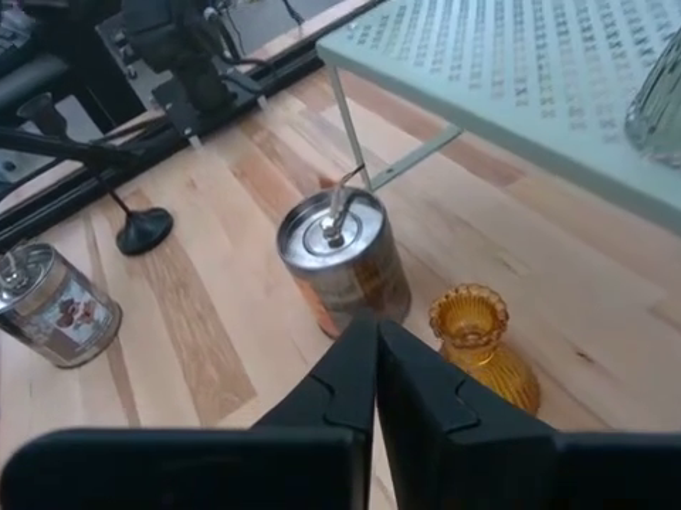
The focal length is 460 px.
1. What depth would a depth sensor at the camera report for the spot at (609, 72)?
219 millimeters.
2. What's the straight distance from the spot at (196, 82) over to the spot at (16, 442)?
449 millimeters.
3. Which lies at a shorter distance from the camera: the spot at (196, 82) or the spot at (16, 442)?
The spot at (16, 442).
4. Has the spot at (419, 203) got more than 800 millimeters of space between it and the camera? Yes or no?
No.
